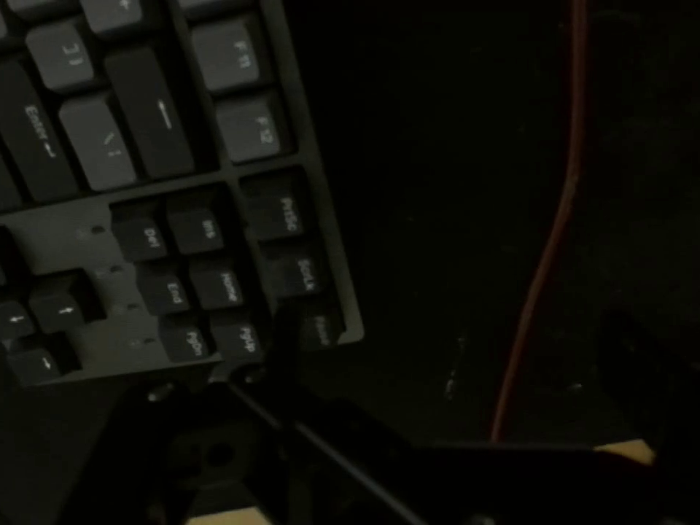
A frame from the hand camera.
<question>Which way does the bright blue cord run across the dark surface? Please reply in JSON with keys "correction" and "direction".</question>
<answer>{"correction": "The cord is red, not bright blue", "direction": "from the top of the photo down towards the bottom, drifting left"}</answer>
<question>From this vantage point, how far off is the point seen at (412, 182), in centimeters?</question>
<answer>17.2</answer>
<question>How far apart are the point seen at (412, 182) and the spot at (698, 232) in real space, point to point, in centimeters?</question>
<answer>9.9</answer>
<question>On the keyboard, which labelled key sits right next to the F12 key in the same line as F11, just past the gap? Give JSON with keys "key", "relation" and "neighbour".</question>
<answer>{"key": "PrtSc", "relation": "next to", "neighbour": "F12"}</answer>
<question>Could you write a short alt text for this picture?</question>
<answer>A dimly lit view of a keyboard corner and a thin cord on a dark surface, with a dark gripper at the bottom.</answer>
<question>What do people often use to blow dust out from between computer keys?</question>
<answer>Compressed air</answer>
